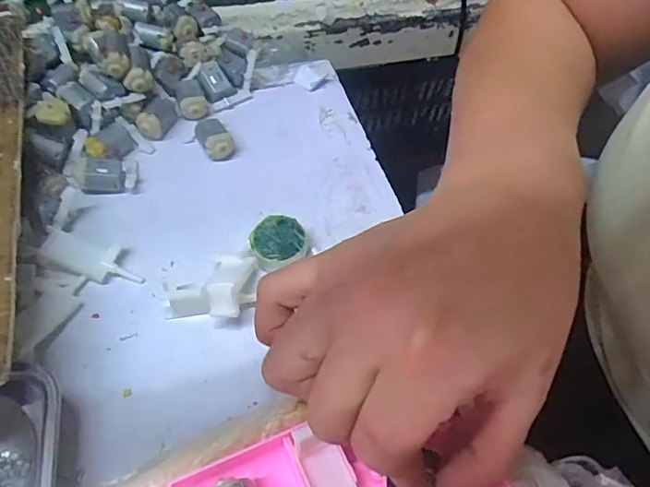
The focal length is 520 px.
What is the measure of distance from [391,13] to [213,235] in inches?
10.79

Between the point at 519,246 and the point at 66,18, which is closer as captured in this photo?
the point at 519,246

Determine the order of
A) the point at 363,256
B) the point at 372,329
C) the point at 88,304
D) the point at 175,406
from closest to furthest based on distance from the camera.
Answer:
the point at 372,329 → the point at 363,256 → the point at 175,406 → the point at 88,304

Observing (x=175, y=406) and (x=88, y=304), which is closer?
(x=175, y=406)

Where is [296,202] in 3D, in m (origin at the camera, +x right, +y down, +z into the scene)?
(-0.018, -0.027, 0.338)

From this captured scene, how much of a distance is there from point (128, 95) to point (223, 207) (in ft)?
0.34

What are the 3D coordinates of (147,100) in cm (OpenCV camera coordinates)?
(-12.2, -9.8, 35.6)

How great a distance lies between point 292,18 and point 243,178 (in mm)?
172

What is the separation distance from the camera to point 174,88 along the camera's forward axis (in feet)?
1.23

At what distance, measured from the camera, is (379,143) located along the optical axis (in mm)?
1070

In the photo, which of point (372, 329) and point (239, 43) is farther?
point (239, 43)

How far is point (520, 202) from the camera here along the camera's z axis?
0.19 m

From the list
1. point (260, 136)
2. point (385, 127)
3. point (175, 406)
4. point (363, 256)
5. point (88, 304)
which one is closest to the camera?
point (363, 256)

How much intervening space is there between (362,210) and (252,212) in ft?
0.23

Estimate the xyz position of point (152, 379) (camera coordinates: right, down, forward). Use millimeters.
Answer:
(-87, 69, 262)

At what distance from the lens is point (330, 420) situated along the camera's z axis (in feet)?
0.57

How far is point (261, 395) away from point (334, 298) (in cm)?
10.5

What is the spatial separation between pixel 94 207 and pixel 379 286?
0.23 meters

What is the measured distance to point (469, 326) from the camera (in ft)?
0.50

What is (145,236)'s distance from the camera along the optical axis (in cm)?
31.4

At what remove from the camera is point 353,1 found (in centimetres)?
46.4

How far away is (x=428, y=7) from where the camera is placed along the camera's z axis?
0.47m

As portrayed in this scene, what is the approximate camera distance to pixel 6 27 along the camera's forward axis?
1.157 ft
